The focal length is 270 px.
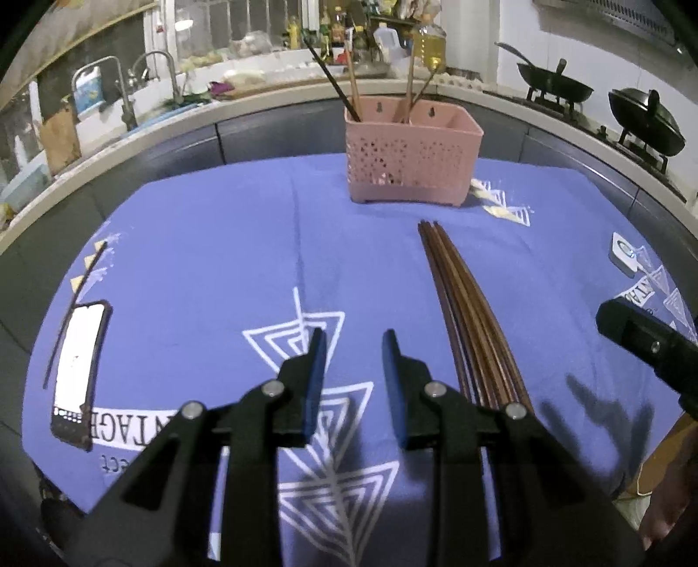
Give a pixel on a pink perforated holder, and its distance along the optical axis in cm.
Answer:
(410, 162), 28.8 cm

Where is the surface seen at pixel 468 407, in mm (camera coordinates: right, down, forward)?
(35, 40, 69)

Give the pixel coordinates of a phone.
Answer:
(76, 371)

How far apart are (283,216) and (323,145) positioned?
1.690 feet

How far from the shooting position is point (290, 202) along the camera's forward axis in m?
0.328

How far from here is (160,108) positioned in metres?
0.694

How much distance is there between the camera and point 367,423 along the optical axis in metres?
0.159

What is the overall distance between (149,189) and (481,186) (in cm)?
62.4

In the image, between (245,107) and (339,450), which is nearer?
(339,450)

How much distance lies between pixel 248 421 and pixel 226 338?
0.154m

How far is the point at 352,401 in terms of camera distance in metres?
0.170

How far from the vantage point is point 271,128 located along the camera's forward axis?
609 millimetres

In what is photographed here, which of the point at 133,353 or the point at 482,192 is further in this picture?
the point at 482,192

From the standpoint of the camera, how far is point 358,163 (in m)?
0.290

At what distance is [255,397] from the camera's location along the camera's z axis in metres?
0.073

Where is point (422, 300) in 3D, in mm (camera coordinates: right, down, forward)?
(59, 21, 225)

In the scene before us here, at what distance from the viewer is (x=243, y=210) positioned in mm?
322

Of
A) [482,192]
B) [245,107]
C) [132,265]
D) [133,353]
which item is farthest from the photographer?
[245,107]

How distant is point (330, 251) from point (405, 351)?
0.408ft
